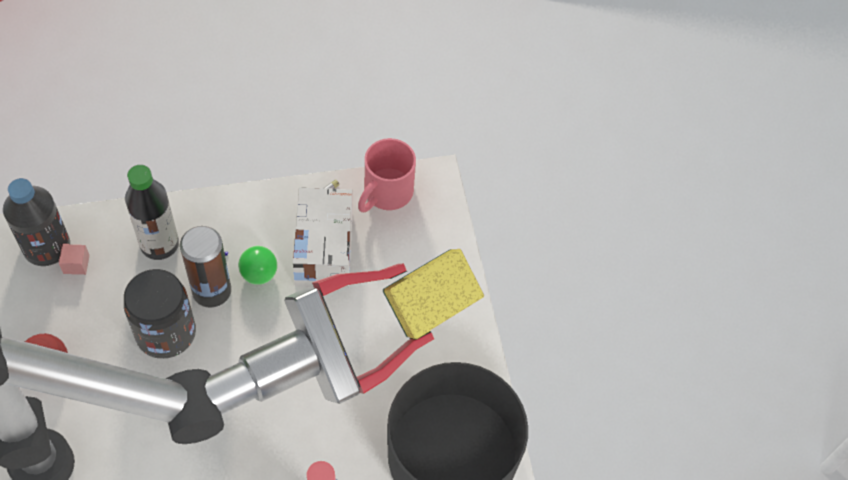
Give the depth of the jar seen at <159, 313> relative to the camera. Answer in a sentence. Relative to the camera, the jar seen at <159, 313> sits at a depth of 1.45 m.
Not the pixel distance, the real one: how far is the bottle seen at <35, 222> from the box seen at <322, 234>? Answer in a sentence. The bottle seen at <35, 222> and the box seen at <322, 234> sit about 0.37 m from each other.
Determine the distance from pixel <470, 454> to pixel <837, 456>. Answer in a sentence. The distance from pixel <470, 454> to pixel <837, 456> is 1.14 m.
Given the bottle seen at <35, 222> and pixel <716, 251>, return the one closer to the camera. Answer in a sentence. Between the bottle seen at <35, 222> and pixel <716, 251>, the lens is nearest to the bottle seen at <35, 222>.
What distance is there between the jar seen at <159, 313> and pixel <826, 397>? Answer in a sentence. The 3D distance between the jar seen at <159, 313> and pixel <826, 397> comes to 1.59 m.
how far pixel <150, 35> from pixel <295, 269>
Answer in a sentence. The distance of pixel <150, 35> from pixel <295, 269> is about 1.52 m.
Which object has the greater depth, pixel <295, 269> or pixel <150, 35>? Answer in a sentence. Out of pixel <295, 269> and pixel <150, 35>, the one further from the camera is pixel <150, 35>.
